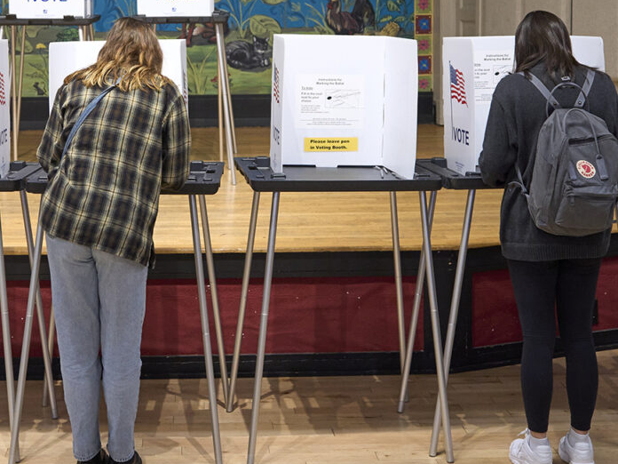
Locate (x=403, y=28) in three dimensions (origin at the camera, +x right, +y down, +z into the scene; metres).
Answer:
(0.67, -1.45, 8.34)

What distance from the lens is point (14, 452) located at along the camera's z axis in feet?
10.4

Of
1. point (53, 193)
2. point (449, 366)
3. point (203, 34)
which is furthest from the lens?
point (203, 34)

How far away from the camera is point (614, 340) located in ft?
14.6

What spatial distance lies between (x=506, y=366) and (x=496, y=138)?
4.76 feet

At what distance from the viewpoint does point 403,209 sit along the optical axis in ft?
16.6

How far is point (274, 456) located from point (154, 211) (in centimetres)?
86

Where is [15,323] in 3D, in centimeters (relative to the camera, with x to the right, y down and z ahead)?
(-102, 32, 395)

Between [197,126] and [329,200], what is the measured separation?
311 centimetres

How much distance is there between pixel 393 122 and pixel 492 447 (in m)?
0.99

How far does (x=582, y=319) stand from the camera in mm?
3152

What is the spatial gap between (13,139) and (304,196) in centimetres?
159

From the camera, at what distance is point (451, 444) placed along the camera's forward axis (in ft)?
11.0

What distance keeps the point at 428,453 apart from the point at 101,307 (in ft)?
3.55

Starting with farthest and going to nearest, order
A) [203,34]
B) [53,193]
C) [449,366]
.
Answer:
[203,34] > [449,366] > [53,193]

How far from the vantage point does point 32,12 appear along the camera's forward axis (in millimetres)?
5612

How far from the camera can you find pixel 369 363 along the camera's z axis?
4.12m

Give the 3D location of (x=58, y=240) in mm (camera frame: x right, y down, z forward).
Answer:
(-626, 22, 2837)

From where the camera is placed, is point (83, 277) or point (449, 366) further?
point (449, 366)

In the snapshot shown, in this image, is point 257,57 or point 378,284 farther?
point 257,57

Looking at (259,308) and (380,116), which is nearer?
(380,116)

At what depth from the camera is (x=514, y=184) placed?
121 inches

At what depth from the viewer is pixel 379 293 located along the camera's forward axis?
4101 mm
